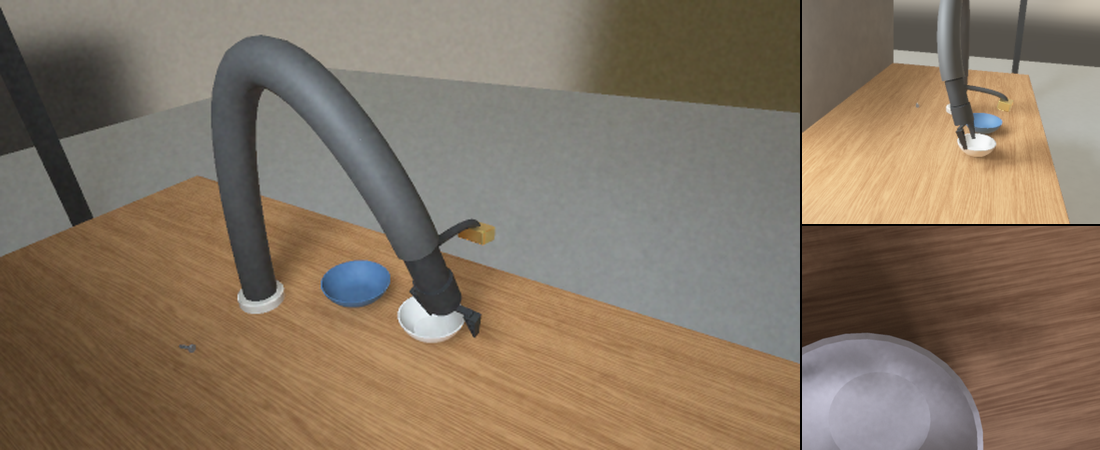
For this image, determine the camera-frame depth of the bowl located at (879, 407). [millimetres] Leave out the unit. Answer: 169
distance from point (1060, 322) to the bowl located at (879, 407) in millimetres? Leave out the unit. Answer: 127
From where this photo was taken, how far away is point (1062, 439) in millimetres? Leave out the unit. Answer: 185
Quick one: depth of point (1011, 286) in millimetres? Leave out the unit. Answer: 168
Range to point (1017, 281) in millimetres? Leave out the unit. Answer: 168
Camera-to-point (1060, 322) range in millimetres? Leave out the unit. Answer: 173
